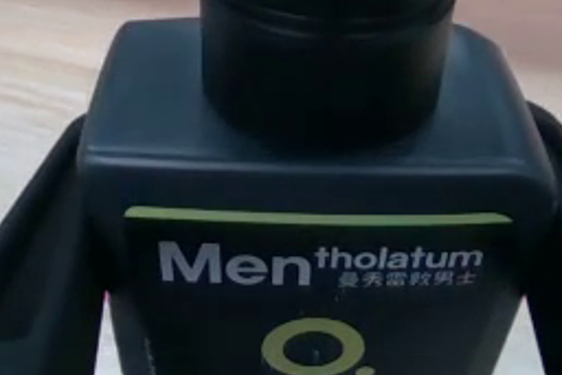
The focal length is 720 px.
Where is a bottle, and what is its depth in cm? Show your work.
Pixel: (317, 178)
Edge pixels: (97, 88), (554, 198)
Span in the image = √((554 − 97)² + (198 − 88)²) = 470 px
True span ≈ 6.1 cm
Distance = focal length × true span ÷ span in the image = 720 × 6.1 ÷ 470 = 9.3 cm
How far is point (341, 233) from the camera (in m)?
0.091
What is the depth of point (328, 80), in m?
0.083
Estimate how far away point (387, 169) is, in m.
0.088
